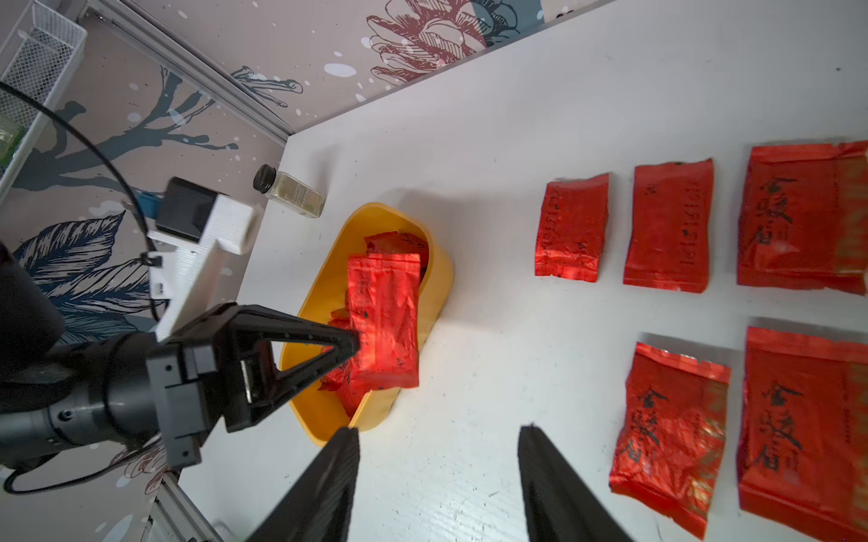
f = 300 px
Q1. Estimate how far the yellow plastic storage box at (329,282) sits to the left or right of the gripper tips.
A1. left by 14.4 cm

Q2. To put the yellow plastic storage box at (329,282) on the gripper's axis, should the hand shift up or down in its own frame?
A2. down

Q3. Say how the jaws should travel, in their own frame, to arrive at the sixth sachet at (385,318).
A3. left by 3.9 cm, down by 4.7 cm and forward by 12.8 cm

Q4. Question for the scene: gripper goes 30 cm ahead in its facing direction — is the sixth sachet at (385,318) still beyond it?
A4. nope

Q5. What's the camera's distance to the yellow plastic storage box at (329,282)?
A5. 40.7 cm

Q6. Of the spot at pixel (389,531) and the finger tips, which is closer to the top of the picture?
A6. the finger tips

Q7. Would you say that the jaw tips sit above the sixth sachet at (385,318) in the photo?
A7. nope

